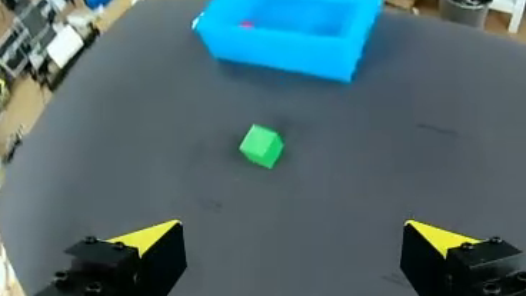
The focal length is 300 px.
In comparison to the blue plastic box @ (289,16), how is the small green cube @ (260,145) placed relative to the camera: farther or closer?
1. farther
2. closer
2

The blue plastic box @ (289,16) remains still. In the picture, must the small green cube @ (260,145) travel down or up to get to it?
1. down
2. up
2

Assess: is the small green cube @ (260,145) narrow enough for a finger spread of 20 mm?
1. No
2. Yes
1

